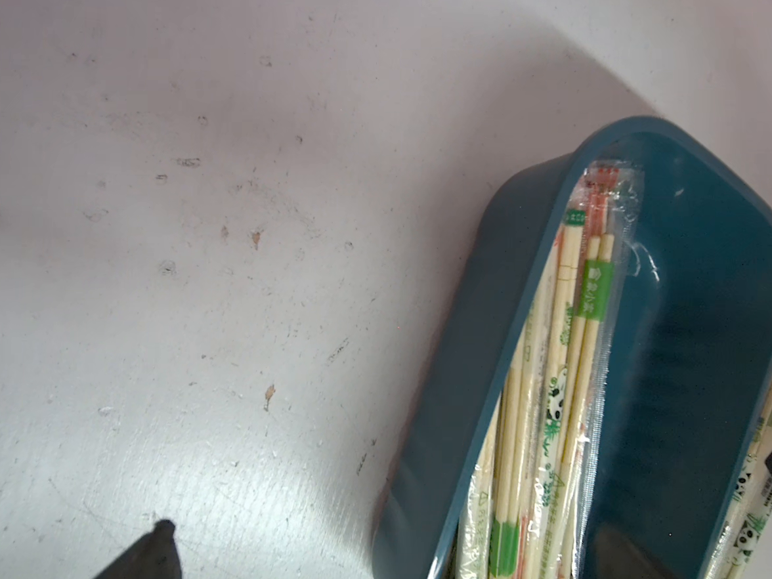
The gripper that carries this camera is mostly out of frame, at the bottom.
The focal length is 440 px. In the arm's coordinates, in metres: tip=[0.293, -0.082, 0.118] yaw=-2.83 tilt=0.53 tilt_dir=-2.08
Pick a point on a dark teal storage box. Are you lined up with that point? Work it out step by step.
Dark teal storage box: pixel (704, 301)
Spot straight below the gripper: (282, 407)
Error right in the image ~ 0.235 m
Error up in the image ~ 0.037 m
Image right, in the arm's axes = (cos(yaw), sin(yaw)) = (cos(-2.83), sin(-2.83)) = (-0.952, -0.307)
Image up, in the arm's axes = (-sin(yaw), cos(yaw)) = (0.307, -0.952)
Move = error right * image right + error up * image up = 0.235 * (-0.952, -0.307) + 0.037 * (0.307, -0.952) = (-0.212, -0.107) m
Target = tip + move = (0.293, -0.082) + (-0.212, -0.107) = (0.081, -0.189) m
Length of the move = sqrt((-0.212)**2 + (-0.107)**2) = 0.237 m
Lined up (within 0.02 m)? 0.237 >= 0.02, so no
